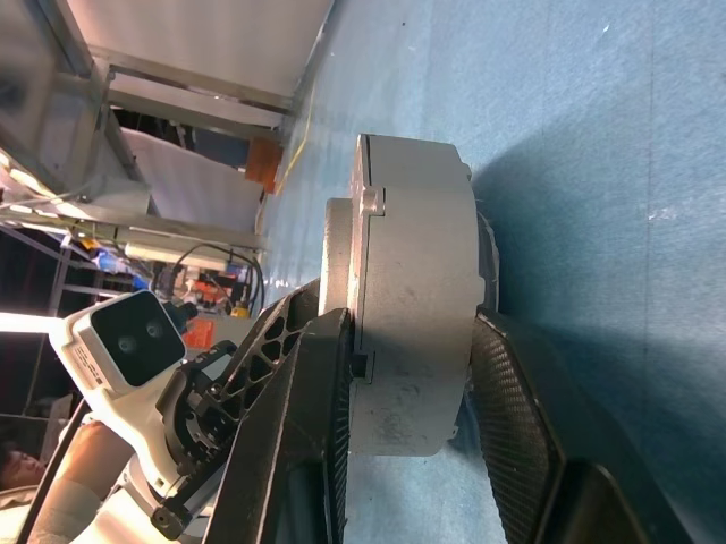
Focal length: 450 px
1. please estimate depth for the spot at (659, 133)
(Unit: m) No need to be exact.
0.09 m
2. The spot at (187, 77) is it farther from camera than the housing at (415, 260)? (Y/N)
Y
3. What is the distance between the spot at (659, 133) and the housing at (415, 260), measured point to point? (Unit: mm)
56 mm
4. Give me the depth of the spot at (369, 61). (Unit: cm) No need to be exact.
37 cm
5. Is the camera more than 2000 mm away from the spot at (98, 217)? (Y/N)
N
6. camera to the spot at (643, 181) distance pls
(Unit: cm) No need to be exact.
9 cm
